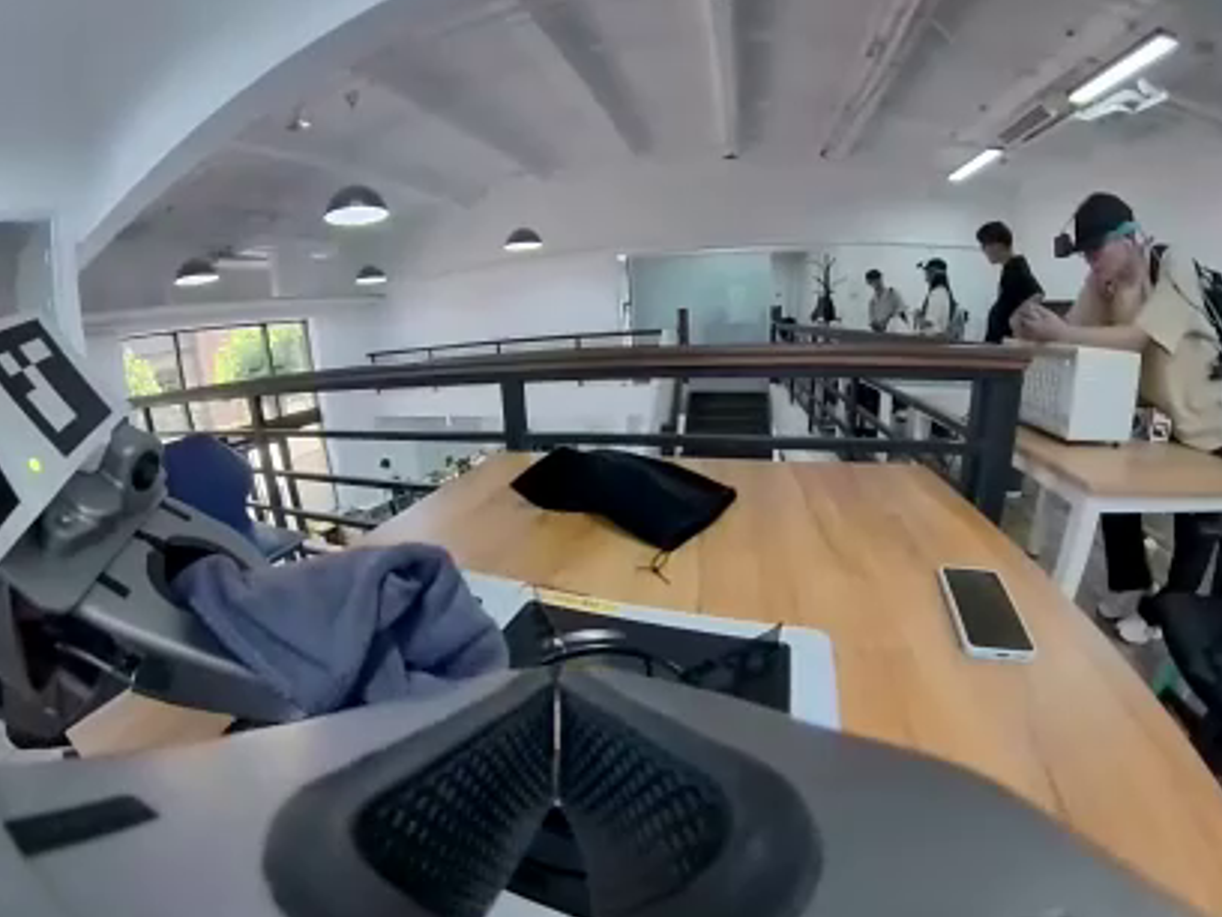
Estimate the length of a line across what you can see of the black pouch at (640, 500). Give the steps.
Actual span ≈ 27.8 cm
Edge pixels: (547, 454), (702, 531)
Span in pixels = sqrt((702 - 547)^2 + (531 - 454)^2) = 173 px
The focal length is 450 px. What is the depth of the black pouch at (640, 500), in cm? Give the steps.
Depth = focal length * actual span / span in pixels = 450 * 27.8 / 173 = 72.3 cm
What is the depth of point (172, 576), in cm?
15.0
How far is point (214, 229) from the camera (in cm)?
435.6
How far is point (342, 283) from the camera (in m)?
5.98
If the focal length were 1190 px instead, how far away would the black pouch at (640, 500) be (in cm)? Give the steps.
Depth = focal length * actual span / span in pixels = 1190 * 27.8 / 173 = 191.2 cm
